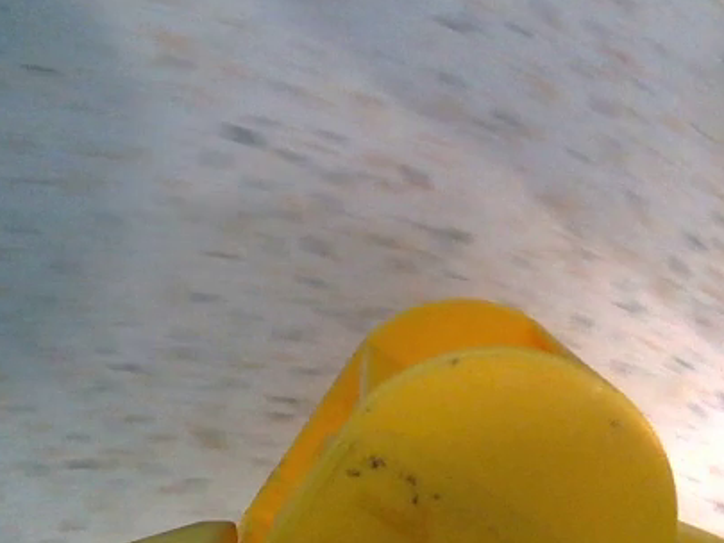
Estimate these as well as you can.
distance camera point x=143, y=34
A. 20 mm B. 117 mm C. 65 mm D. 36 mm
B
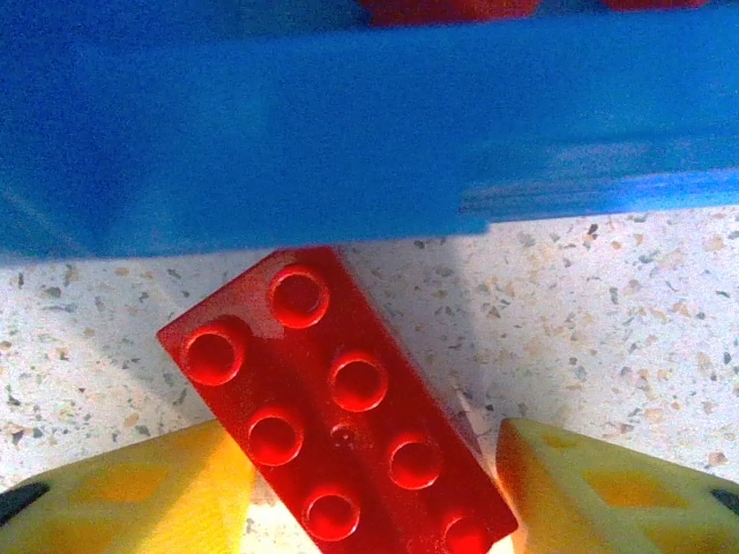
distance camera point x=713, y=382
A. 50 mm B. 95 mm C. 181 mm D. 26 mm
B
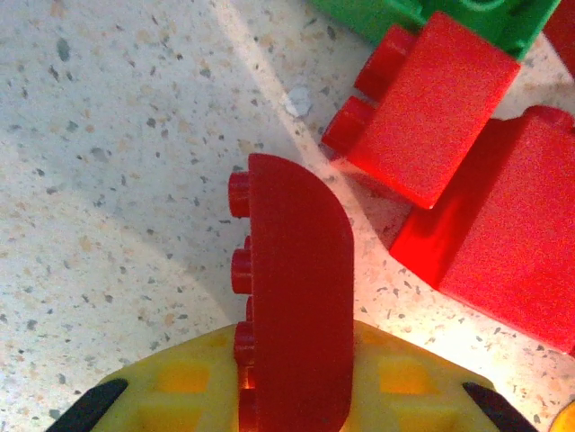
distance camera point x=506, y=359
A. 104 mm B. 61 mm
A
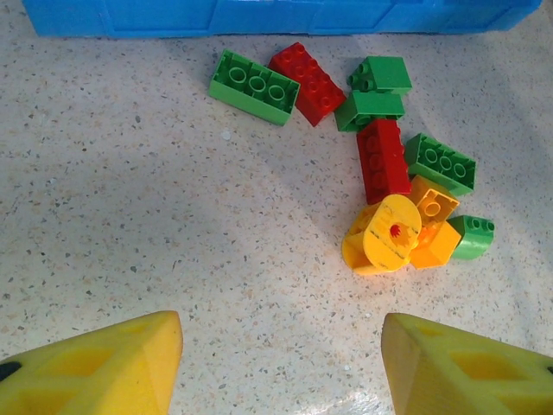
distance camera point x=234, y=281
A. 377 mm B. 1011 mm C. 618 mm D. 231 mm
D
